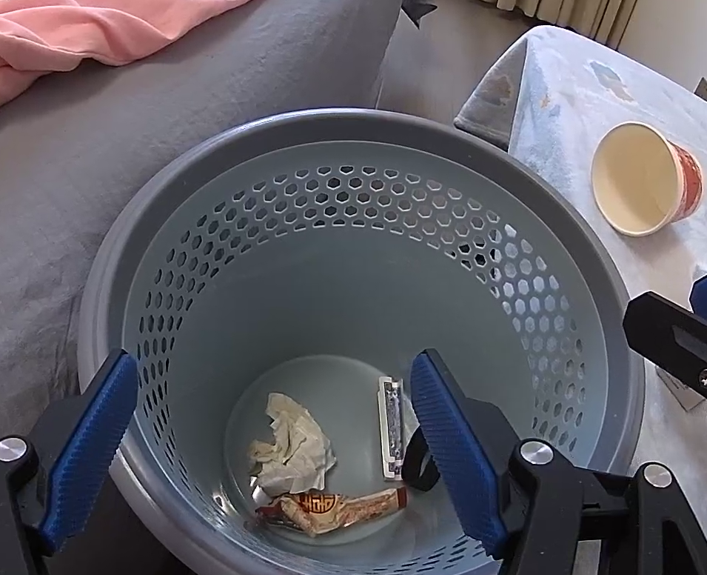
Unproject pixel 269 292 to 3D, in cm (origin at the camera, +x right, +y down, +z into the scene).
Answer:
(-6.2, 0.4, 33.6)

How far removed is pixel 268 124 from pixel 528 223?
0.166m

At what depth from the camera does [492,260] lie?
300 mm

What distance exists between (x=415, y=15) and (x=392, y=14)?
32.5 centimetres

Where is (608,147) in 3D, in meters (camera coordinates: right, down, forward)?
(0.179, -0.089, 0.268)

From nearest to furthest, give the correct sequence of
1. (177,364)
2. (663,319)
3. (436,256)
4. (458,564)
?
1. (663,319)
2. (458,564)
3. (177,364)
4. (436,256)

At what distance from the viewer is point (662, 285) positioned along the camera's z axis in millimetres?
253

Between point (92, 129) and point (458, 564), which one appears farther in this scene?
point (92, 129)

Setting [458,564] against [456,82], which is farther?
[456,82]

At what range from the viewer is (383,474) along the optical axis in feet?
1.247

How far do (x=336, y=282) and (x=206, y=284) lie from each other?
0.376 ft

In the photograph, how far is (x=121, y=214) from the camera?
0.191m

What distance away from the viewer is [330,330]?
0.413 metres

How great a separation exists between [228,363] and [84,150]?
20.0cm

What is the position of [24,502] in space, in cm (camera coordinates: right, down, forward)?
(-5.4, 3.9, 5.6)

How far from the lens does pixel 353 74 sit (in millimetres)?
522

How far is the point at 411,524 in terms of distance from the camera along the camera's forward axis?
1.196ft

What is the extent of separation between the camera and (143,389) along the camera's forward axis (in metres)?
0.190

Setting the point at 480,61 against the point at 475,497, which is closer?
the point at 475,497

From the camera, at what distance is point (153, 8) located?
9.37 inches

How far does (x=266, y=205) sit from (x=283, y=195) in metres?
0.013

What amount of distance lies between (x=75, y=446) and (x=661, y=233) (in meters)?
0.364

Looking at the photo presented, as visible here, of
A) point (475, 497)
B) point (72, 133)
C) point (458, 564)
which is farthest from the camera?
point (72, 133)
